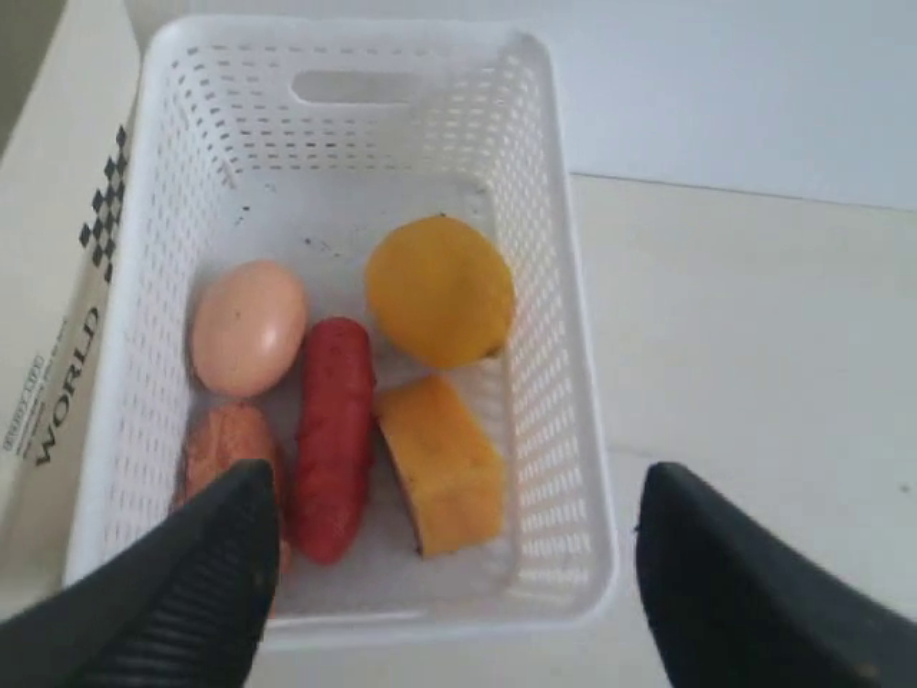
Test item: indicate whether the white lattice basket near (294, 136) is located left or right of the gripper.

left

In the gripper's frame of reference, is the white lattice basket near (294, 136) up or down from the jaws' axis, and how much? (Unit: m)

up by 0.039 m

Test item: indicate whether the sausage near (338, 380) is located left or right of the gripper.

left

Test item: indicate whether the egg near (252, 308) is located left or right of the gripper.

left

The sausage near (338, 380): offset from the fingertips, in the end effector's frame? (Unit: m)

left by 0.045 m, down by 0.044 m, forward by 0.144 m

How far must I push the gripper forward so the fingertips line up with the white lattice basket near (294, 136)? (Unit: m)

0.220 m

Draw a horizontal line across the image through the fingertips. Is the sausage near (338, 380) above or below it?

above

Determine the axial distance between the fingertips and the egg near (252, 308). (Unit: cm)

15.1 cm

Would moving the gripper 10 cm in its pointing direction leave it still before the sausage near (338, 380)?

yes

